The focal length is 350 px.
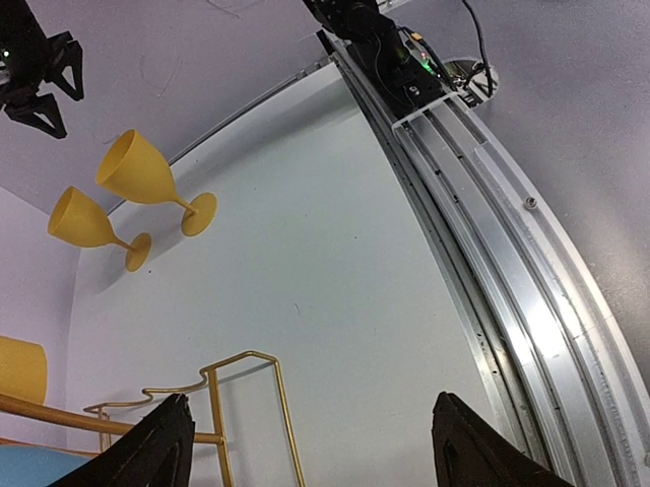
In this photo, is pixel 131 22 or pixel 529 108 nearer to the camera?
pixel 529 108

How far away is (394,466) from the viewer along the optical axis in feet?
0.795

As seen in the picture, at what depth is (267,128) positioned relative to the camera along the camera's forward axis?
20.59 inches

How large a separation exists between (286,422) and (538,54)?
1.683ft

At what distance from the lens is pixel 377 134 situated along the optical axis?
1.348ft

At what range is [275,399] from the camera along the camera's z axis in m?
0.321

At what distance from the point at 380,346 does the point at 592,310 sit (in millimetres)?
188

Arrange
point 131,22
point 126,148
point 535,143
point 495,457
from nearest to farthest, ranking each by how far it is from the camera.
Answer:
point 495,457, point 535,143, point 126,148, point 131,22

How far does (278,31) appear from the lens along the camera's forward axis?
0.520 meters

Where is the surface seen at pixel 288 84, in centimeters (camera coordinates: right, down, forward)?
(-4.9, -27.9, 58.9)

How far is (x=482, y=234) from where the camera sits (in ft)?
0.932

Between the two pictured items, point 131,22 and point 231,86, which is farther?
point 231,86

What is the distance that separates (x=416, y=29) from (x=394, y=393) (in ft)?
1.616

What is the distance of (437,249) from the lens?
31.4 cm

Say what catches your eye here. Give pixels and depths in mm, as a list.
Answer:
- aluminium rail (508, 274): 258 mm

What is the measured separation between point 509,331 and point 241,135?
1.586ft

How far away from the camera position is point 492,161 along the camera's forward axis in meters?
0.306

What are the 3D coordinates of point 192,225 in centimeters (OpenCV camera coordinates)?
(-18.7, -1.8, 50.4)
